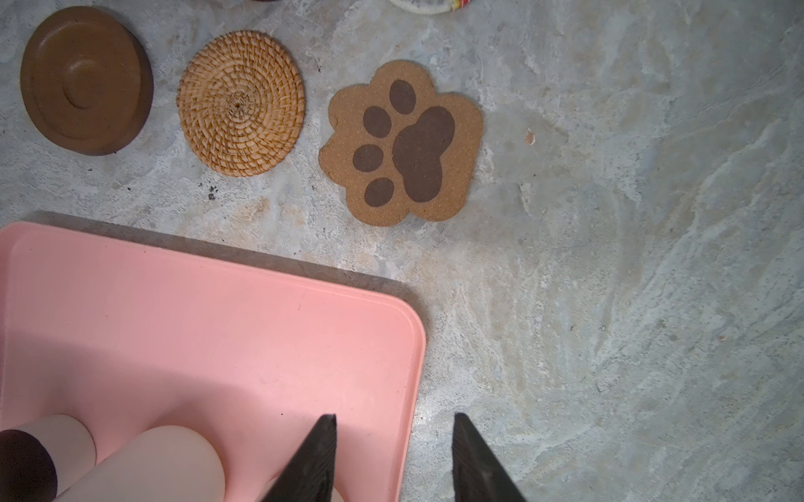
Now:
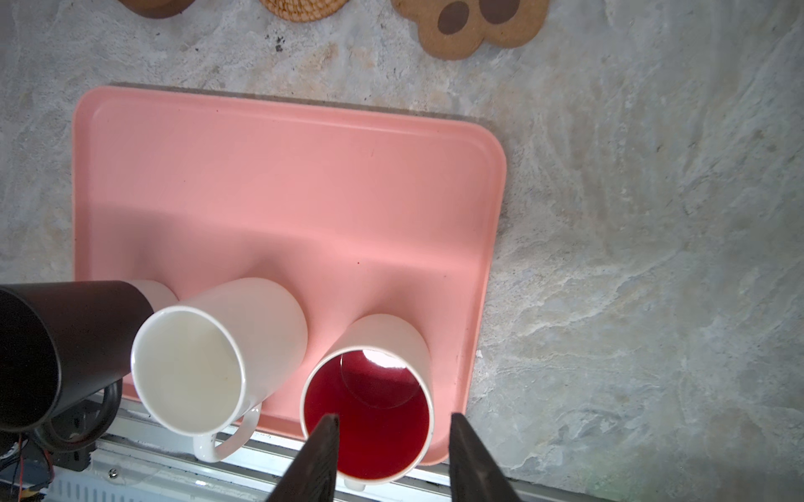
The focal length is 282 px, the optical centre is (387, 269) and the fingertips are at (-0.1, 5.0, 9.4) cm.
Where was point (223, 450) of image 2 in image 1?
out of view
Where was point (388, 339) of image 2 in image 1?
out of view
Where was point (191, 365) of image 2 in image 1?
out of view
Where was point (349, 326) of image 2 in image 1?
[268, 481]
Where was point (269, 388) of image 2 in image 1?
out of view
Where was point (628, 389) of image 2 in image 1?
out of view
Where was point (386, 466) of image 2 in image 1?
out of view
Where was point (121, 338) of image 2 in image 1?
out of view
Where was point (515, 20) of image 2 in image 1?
[437, 201]
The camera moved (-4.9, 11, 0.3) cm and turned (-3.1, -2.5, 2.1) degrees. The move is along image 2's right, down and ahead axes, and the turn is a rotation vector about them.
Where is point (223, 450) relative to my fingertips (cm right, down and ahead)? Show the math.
Match in image 1: out of view, so can't triangulate
Depth ~ 22.3 cm
Right of the camera ~ -12.9 cm
Down from the camera ~ 13.3 cm
From the fingertips = (right, down, depth) - fingertips = (-12.9, 13.3, 22.3) - (-0.1, 5.0, 9.4) = (-12.8, 8.3, 12.9) cm
Between the fingers? no
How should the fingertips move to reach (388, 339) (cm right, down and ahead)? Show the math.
Match in image 1: out of view, so can't triangulate
Depth ~ 18.9 cm
Right of the camera ~ 0.1 cm
Down from the camera ~ 4.4 cm
From the fingertips = (right, down, depth) - fingertips = (0.1, 4.4, 18.9) - (-0.1, 5.0, 9.4) = (0.2, -0.6, 9.5) cm
Between the fingers? no
